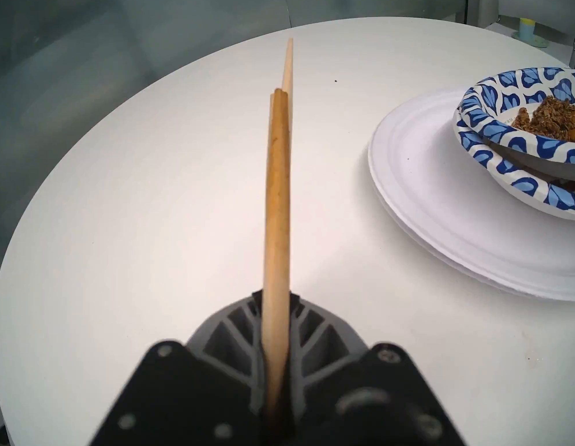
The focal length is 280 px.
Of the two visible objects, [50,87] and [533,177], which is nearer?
[533,177]

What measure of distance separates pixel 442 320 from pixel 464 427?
6.5 centimetres

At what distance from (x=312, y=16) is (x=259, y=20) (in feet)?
0.673

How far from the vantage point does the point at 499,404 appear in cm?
13.5

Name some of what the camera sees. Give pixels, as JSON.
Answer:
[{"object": "blue-patterned plate", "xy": [557, 200]}]

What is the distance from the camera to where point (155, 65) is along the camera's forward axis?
2.183ft

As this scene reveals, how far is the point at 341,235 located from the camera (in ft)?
0.761

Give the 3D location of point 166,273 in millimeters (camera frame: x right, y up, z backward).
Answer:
(-108, -45, -244)

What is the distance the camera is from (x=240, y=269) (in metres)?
0.231

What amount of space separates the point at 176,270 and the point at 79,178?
29.0cm

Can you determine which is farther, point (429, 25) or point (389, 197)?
point (429, 25)

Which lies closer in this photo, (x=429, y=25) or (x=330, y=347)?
(x=330, y=347)

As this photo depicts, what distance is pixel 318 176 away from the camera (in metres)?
0.283

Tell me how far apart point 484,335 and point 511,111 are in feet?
0.691

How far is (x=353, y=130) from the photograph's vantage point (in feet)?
1.049

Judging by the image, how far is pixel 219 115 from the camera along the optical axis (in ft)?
1.355

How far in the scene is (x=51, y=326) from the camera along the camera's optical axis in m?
0.229

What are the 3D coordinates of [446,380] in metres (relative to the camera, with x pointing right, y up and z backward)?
(0.094, -0.092, -0.152)
